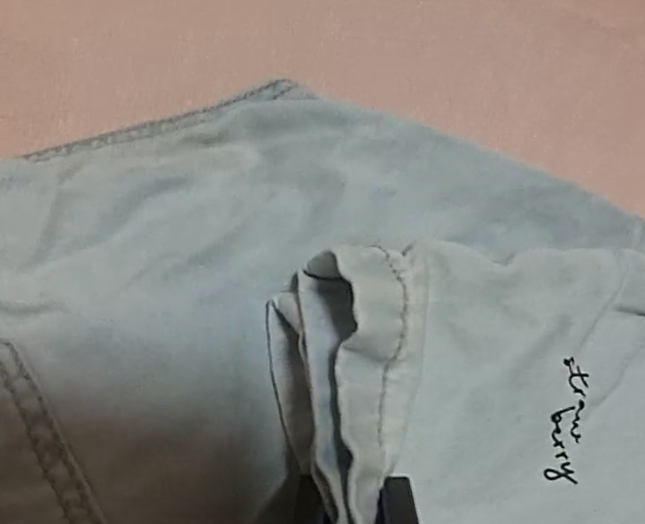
distance from camera to the point at <273, 384>?

11.4 cm

please estimate depth for the point at <437, 454>

11.5 cm

Give the depth of the point at <29, 282> relative to the camera.

10.6 cm

How far away does the point at <162, 345> sit from the point where this was shot?

10.9 cm

What's the range from the camera to the point at <477, 496>?

11.5 cm

If you stretched a string from the point at <273, 384> straight to the point at <477, 496>, how long would it be?

5.5 cm

please estimate depth for the point at <7, 44>

15.1 cm

